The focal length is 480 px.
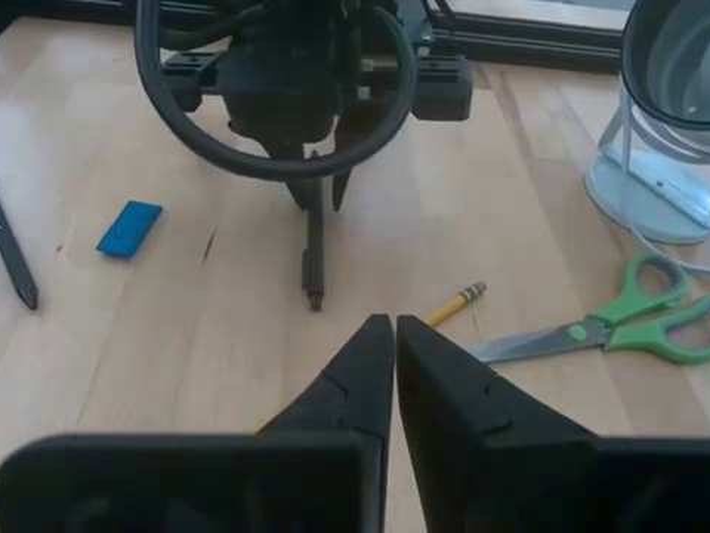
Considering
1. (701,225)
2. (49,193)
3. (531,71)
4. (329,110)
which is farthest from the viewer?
(531,71)

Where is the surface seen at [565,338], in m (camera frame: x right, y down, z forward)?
(0.124, 0.042, 0.284)

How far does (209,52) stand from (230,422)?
0.205 m

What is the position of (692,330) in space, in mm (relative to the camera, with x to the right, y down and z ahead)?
(213, 40, 303)

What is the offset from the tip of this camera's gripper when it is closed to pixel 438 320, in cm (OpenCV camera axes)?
(4.0, 1.4, 17.2)

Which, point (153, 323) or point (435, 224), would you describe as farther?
point (435, 224)

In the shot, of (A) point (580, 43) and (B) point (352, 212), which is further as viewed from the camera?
(A) point (580, 43)

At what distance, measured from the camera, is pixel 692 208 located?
362mm

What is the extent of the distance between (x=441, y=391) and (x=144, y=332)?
8.87 inches

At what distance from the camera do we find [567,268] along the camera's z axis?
325mm

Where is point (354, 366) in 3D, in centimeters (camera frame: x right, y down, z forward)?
(0.0, 1.6, 7.7)

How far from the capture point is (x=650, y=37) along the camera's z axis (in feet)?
0.974

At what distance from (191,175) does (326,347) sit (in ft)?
0.552

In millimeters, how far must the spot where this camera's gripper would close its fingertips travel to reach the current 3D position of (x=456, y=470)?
48

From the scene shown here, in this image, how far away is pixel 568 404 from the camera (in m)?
0.259

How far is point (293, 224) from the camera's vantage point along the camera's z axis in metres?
0.321

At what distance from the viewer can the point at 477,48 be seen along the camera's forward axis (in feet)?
1.651

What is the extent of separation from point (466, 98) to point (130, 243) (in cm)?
21.1

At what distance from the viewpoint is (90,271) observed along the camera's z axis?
277 millimetres

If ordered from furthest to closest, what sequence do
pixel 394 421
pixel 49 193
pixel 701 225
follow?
pixel 701 225
pixel 49 193
pixel 394 421

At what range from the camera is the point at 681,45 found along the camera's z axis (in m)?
0.296

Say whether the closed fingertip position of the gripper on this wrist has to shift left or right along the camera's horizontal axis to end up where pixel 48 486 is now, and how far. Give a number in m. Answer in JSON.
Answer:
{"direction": "left", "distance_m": 0.032}

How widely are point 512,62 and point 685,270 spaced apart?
0.288m

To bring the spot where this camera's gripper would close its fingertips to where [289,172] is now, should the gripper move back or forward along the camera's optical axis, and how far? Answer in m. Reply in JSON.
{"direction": "forward", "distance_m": 0.059}

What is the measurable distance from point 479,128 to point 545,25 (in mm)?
215

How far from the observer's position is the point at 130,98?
393mm

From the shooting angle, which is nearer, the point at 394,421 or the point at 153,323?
the point at 394,421
